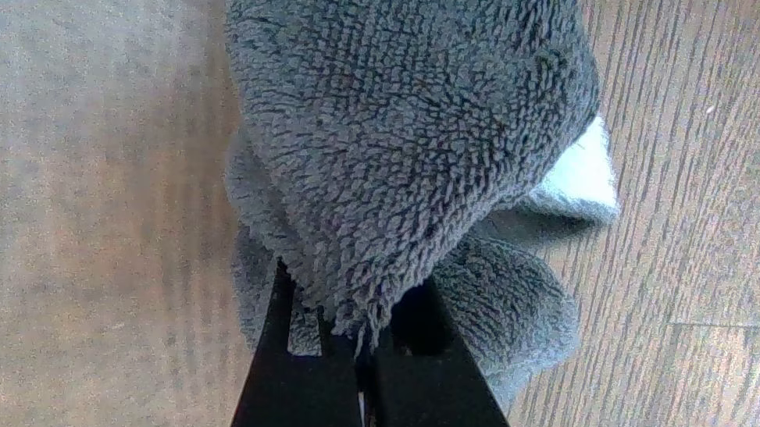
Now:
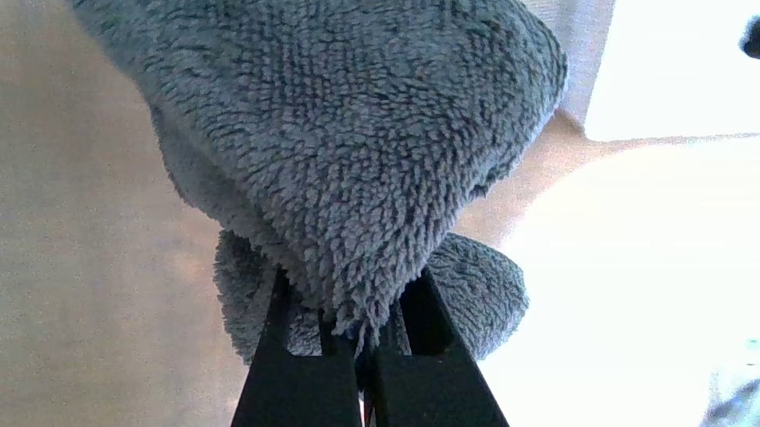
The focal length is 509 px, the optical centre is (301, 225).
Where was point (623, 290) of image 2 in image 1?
out of view
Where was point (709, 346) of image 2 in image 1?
out of view
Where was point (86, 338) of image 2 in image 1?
out of view
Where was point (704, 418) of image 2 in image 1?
out of view
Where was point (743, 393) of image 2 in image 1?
out of view
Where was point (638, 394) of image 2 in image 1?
out of view
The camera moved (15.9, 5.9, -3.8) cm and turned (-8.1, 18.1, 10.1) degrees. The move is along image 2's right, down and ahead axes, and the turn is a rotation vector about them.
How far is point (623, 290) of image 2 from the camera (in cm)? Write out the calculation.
Match in image 1: out of view, so can't triangulate
Depth by eye: about 58.6 cm
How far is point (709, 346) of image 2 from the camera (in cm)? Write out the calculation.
Match in image 1: out of view, so can't triangulate
Depth by eye: about 78.5 cm
